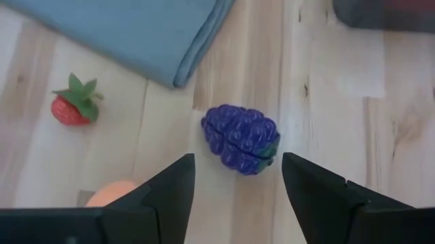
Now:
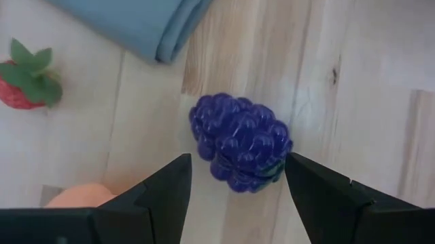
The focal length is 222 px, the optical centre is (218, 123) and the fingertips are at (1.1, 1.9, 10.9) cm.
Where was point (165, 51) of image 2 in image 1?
[180, 78]
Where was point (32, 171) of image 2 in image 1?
[70, 177]
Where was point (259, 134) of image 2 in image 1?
[255, 125]
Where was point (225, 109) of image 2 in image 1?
[229, 112]
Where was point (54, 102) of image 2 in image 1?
[93, 121]
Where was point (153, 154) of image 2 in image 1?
[171, 156]
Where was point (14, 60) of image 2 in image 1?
[70, 89]
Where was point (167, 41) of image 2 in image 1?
[182, 71]
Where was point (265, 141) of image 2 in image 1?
[259, 130]
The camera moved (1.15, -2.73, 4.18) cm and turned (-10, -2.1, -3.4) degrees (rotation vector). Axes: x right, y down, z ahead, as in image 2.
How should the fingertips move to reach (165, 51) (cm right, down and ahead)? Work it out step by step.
Match in image 1: (180, 78)
Lens distortion: small
Without the rotation = (180, 78) rotated by (10, 2.1, 3.4) degrees = (191, 34)
Parallax in x = 191 − 165 = 26 px
Pixels from centre = 191 − 218 = -27 px
Depth = (focal length × move right − pixels from centre × move ahead) / parallax = (222 × 1.15 − (-27) × 4.18) / 26 = (255.3 − (-112.86)) / 26 = 368.16 / 26 = 14.2 cm
Right of the camera = (x − centre x) × depth / focal length = (165 − 218) × 14.2 / 222 = -3.4 cm
Down from the camera = (y − centre y) × depth / focal length = (51 − 123) × 14.2 / 222 = -4.6 cm
Offset = (right, down, depth) − fingertips = (-3.4, -4.6, 14.2) − (1.1, 1.9, 10.9) = (-4.5, -6.5, 3.3) cm
Would the fingertips close on that exact spot? no
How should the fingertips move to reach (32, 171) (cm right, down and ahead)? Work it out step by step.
Match in image 1: (70, 177)
Lens distortion: small
Without the rotation = (70, 177) rotated by (10, 2.1, 3.4) degrees = (83, 128)
Parallax in x = 83 − 32 = 51 px
Pixels from centre = 83 − 218 = -135 px
Depth = (focal length × move right − pixels from centre × move ahead) / parallax = (222 × 1.15 − (-135) × 4.18) / 51 = (255.3 − (-564.3)) / 51 = 819.6 / 51 = 16.1 cm
Right of the camera ≈ -13.7 cm
Down from the camera ≈ 3.5 cm
Offset = (right, down, depth) − fingertips = (-13.7, 3.5, 16.1) − (1.1, 1.9, 10.9) = (-14.8, 1.6, 5.2) cm
Would the fingertips close on that exact spot? no
